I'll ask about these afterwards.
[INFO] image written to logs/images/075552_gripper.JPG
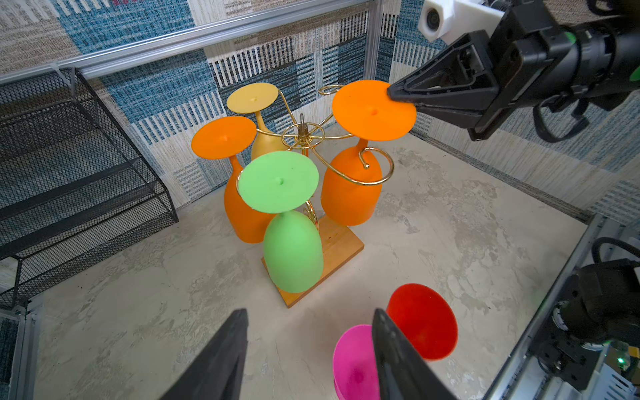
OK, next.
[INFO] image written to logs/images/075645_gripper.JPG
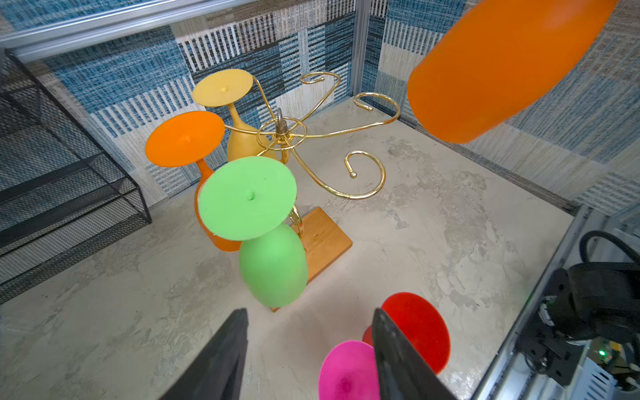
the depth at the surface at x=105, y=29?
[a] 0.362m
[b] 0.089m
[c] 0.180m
a
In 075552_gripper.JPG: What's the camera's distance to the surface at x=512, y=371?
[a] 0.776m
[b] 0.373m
b
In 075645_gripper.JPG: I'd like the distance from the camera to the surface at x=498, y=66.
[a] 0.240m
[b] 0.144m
b
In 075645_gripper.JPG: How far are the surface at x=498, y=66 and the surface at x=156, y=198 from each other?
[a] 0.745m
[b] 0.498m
a
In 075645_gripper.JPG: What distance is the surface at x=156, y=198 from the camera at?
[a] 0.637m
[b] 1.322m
a
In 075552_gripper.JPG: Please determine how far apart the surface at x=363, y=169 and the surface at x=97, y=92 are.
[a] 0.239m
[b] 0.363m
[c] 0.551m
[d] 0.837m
c
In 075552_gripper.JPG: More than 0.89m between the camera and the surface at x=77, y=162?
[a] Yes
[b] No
b
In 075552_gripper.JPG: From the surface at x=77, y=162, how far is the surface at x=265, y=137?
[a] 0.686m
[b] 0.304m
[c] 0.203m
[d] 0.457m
d
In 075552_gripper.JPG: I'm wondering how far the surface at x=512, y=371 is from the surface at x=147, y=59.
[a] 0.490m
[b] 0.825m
b
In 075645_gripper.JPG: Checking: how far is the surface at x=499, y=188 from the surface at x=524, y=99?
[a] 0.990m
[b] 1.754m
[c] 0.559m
c
